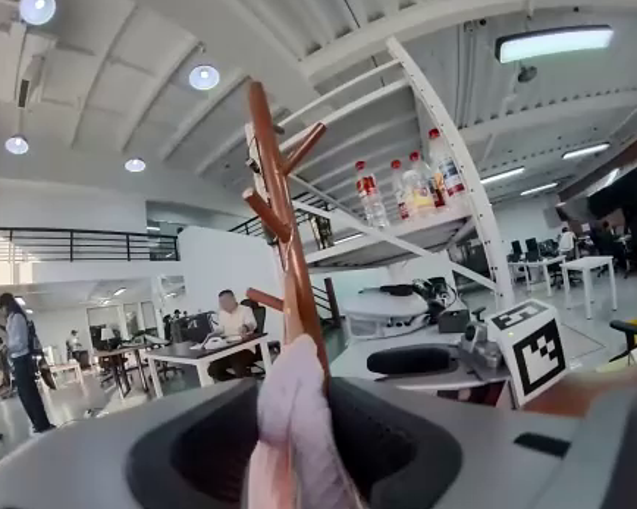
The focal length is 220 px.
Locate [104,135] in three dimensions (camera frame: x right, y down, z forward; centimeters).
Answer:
(-486.8, -296.4, 353.7)

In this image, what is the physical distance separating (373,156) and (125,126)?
19.462ft

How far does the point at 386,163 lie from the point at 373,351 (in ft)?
2.98

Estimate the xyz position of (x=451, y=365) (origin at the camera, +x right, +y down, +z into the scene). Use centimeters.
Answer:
(13.4, 10.7, 19.0)

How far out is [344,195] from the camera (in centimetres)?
141.2

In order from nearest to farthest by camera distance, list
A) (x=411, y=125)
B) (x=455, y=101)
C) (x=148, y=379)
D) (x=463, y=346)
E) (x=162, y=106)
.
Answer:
(x=463, y=346)
(x=411, y=125)
(x=455, y=101)
(x=148, y=379)
(x=162, y=106)

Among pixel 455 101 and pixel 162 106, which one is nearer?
pixel 455 101

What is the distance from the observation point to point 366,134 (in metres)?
0.82

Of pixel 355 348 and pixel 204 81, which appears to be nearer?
pixel 355 348

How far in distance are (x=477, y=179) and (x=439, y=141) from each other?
0.526 feet

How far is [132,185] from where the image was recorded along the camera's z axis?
4599mm

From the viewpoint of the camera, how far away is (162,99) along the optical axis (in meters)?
3.58

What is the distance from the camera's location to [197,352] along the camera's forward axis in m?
1.51

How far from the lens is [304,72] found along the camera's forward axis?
52.33 inches

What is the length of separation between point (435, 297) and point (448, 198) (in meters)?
0.98

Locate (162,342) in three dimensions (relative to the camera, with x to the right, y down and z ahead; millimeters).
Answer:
(-2505, 1399, 2885)

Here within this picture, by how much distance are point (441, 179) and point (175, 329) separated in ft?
13.26

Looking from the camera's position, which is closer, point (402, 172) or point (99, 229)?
point (402, 172)

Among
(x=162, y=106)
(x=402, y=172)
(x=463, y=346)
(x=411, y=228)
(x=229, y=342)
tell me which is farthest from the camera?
(x=162, y=106)

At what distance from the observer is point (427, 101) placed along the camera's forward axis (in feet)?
1.68

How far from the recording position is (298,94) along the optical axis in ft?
4.62

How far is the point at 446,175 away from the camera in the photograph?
0.54 m

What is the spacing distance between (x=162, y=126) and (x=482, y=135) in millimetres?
6315
